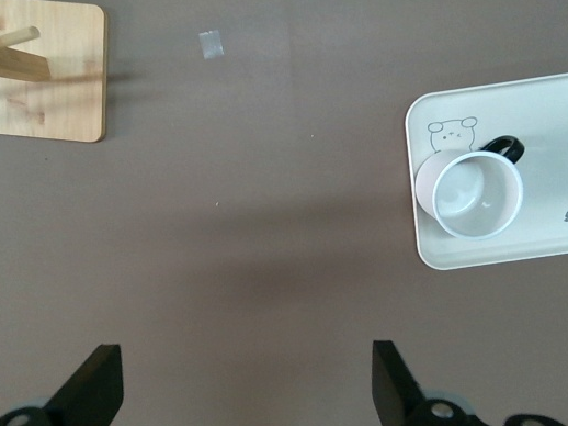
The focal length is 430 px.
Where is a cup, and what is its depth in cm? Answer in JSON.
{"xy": [472, 191], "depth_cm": 52.6}
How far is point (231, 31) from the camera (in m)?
0.502
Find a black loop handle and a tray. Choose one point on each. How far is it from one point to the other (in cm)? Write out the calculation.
Black loop handle: pixel (506, 145), depth ~ 49.6 cm
Tray: pixel (566, 118), depth ~ 50.9 cm
Difference across the image ~ 8.8 cm
Depth difference = 50.9 - 49.6 = 1.3 cm
Straight-line distance = sqrt(difference across the image**2 + depth difference**2) = sqrt(8.8**2 + 1.3**2) = 8.9 cm
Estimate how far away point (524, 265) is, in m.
0.540
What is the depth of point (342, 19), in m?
0.497
